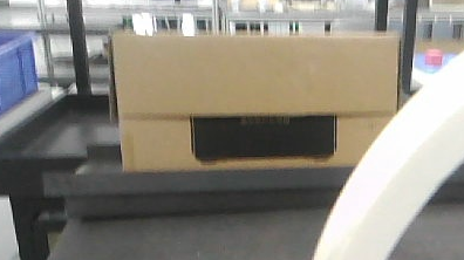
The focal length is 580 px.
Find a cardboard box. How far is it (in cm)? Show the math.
Location: (171, 76)
Endpoints: (115, 75), (397, 75)
Span in the image = 397 - 115 = 282 px
True span ≈ 44.2 cm
Depth = focal length * true span / span in the image = 580 * 44.2 / 282 = 90.9 cm
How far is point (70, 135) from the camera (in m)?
1.427
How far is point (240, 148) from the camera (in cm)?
93.3
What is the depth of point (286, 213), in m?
0.953
